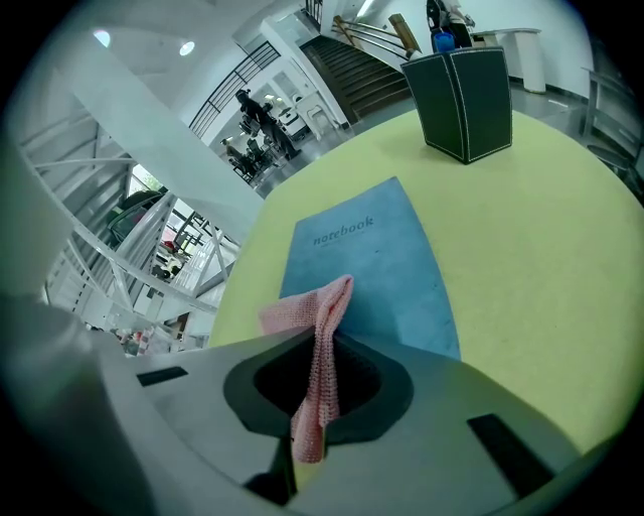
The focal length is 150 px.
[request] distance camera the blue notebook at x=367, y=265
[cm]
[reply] 12.1
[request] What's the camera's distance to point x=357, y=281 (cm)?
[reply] 11.9
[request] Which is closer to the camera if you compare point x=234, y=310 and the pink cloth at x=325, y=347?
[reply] pink cloth at x=325, y=347
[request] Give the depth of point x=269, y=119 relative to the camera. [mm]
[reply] 2117
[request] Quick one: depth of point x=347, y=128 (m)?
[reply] 1.778
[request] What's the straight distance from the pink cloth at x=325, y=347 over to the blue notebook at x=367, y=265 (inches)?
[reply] 2.7
